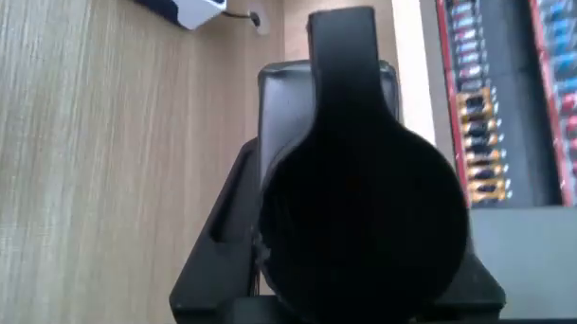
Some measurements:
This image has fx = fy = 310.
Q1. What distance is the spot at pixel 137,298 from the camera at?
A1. approx. 12 in

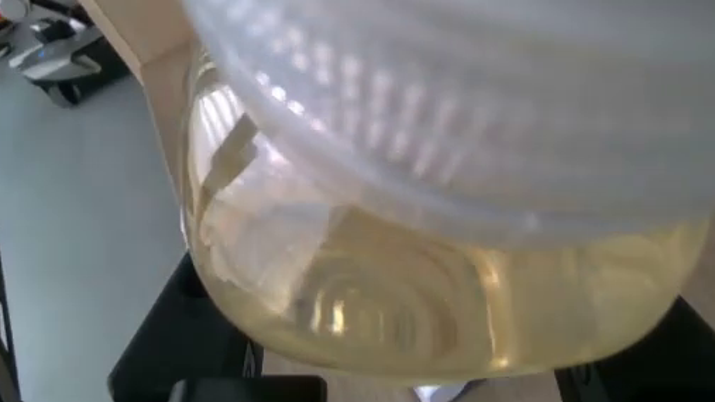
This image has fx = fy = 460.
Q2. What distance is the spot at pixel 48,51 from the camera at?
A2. approx. 84 in

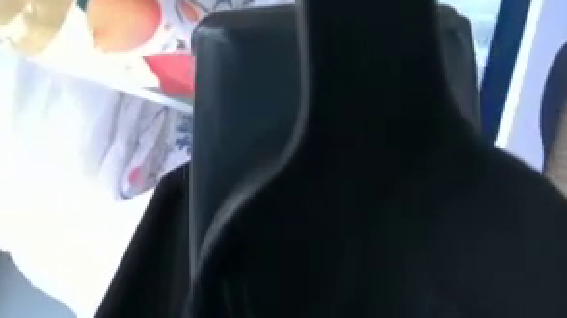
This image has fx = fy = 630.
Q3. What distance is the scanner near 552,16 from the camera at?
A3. approx. 10 in

